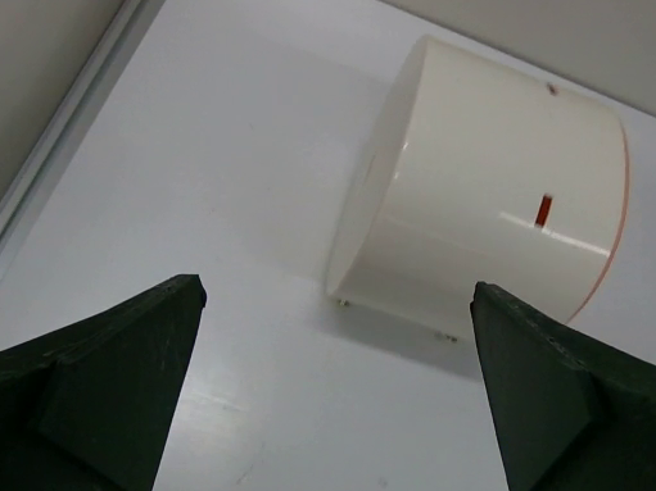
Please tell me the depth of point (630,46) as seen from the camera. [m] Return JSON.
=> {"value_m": 0.674}
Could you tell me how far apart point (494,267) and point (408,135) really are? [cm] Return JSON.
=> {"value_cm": 11.1}
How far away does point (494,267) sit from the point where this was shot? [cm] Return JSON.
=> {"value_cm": 35.0}
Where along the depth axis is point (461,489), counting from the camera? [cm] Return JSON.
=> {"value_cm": 49.0}
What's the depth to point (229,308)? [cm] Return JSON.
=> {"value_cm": 50.5}
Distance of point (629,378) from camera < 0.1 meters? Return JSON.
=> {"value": true}
